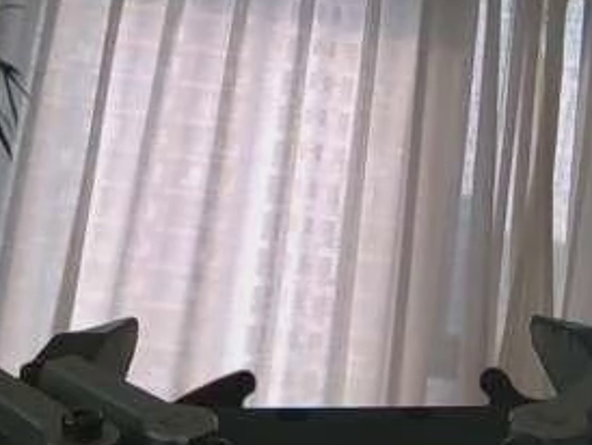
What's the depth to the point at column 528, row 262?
From where the picture was taken, the point at column 528, row 262 is about 2.51 m away.
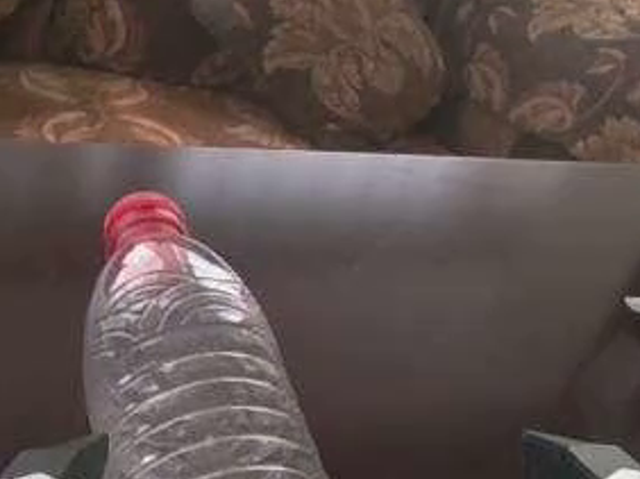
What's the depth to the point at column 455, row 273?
From where the picture was taken, the point at column 455, row 273 is about 0.46 m away.
